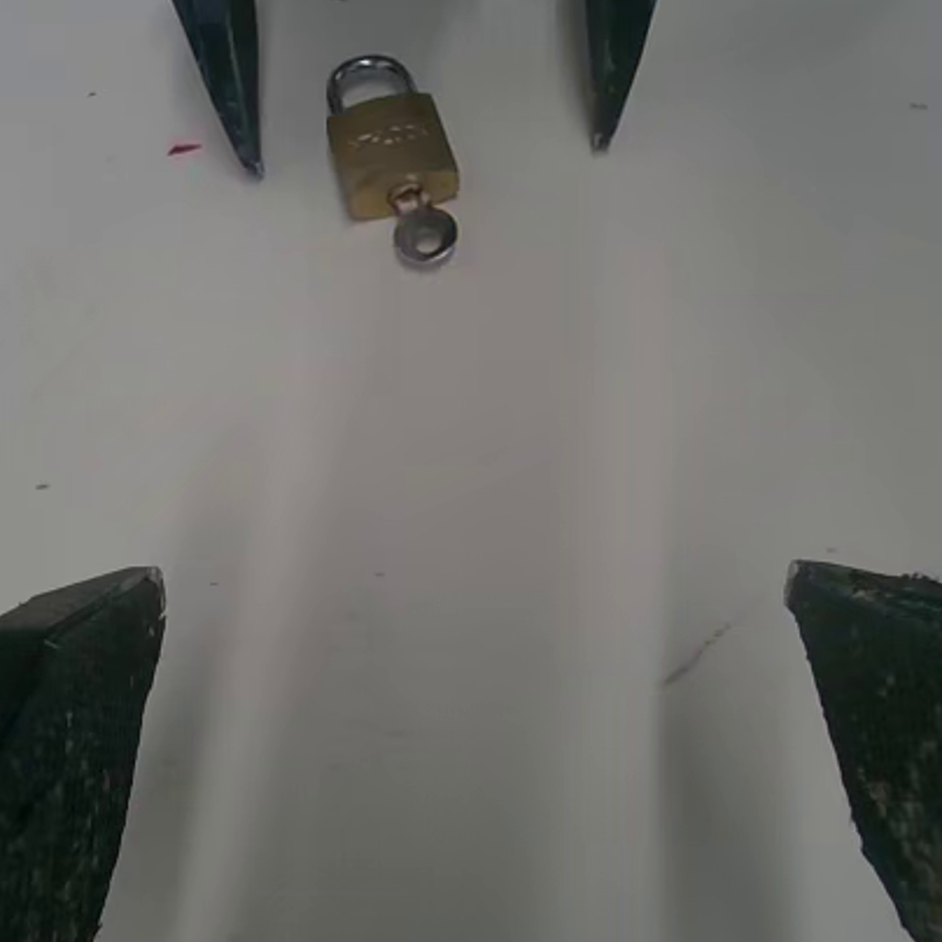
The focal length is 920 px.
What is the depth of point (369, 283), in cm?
17.7
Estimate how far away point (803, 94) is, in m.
0.190
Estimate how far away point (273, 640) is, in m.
0.148
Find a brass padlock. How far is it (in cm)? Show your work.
Location: (392, 157)
Endpoints: (339, 178), (448, 144)
Span in pixels = √((448 - 339)² + (178 - 144)²) = 114 px
Physical span ≈ 2.2 cm
Distance from the camera = focal length × physical span / span in pixels = 920 × 2.2 / 114 = 17.8 cm
